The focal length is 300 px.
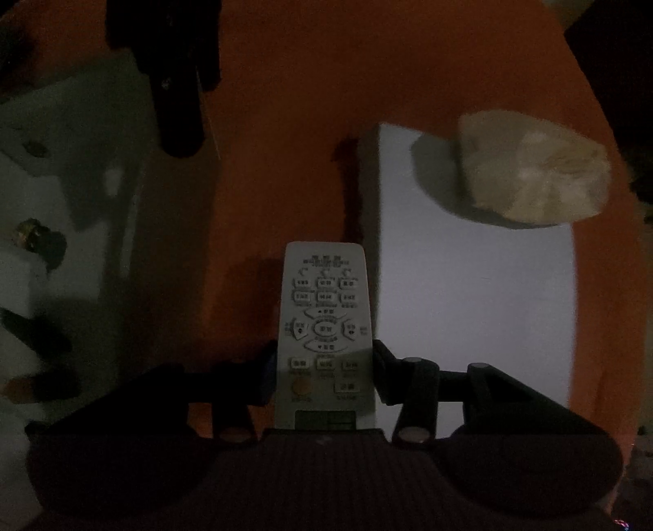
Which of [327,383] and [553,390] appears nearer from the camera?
[327,383]

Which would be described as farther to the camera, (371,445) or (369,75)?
(369,75)

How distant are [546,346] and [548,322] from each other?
0.030 m

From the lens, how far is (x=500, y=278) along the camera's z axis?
298 mm

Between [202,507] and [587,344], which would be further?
[587,344]

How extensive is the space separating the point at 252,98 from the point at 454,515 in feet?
1.369

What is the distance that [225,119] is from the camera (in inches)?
12.37

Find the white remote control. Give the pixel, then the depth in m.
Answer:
[325, 327], 0.130 m

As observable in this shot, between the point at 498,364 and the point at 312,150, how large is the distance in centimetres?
31.0

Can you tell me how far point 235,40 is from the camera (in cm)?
35.3

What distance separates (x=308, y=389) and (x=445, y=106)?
0.450 metres

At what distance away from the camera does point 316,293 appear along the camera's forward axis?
0.139 metres

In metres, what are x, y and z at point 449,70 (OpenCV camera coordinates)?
(0.203, -0.365, 0.404)

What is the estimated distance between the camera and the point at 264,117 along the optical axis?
32.4 centimetres

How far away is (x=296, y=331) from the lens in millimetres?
128

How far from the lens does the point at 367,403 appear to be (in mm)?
114

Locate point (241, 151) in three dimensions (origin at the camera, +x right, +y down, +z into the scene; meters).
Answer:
(-0.102, -0.146, 0.308)

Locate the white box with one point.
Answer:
(469, 294)

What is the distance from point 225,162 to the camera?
301 mm

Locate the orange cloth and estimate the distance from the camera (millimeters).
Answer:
(286, 123), 326 millimeters
